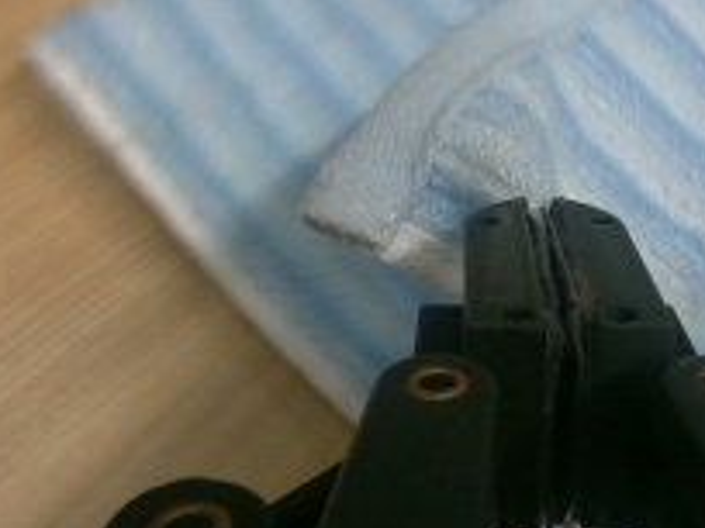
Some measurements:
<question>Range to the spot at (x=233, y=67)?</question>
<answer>200 millimeters</answer>
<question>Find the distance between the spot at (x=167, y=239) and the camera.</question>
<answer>179 millimeters</answer>
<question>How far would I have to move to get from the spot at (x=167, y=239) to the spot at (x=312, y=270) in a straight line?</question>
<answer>34 millimeters</answer>
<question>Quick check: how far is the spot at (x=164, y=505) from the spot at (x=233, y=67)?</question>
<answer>153 millimeters</answer>
